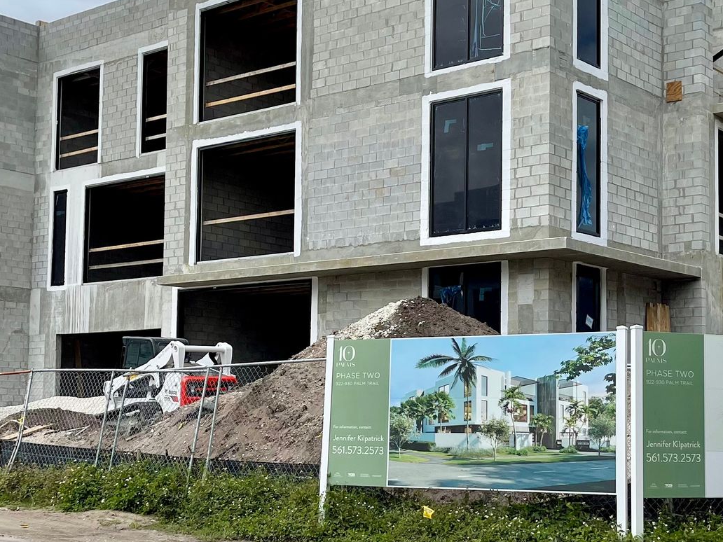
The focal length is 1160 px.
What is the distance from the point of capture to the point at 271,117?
25248 mm

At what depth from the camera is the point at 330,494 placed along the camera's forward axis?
13347 mm

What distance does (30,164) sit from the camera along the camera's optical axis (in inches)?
1367

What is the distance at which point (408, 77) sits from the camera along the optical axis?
22.7m

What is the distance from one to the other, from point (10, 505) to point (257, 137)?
11.1 m

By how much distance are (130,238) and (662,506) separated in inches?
1021

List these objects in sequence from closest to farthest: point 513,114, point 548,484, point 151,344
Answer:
1. point 548,484
2. point 513,114
3. point 151,344

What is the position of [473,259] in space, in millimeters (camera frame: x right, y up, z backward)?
(2043, 211, -21057)

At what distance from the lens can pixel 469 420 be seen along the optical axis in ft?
41.0

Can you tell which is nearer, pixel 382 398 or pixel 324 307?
pixel 382 398

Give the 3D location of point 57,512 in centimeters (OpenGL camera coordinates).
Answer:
(-415, -329, -1606)

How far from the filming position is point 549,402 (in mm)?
12121

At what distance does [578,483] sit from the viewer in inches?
470

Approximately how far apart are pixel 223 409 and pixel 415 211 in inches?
222

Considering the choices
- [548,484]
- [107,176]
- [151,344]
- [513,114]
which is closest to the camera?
[548,484]

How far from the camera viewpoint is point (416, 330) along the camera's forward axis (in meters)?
19.6

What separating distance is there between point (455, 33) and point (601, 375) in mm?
11760

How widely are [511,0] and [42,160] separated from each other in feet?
60.0

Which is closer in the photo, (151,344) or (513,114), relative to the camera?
(513,114)

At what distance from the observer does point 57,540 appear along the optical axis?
13.8 metres

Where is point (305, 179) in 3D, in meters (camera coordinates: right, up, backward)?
(-1.17, 1.92, -24.47)

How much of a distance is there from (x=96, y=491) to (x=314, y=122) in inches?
418

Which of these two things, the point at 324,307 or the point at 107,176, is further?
the point at 107,176
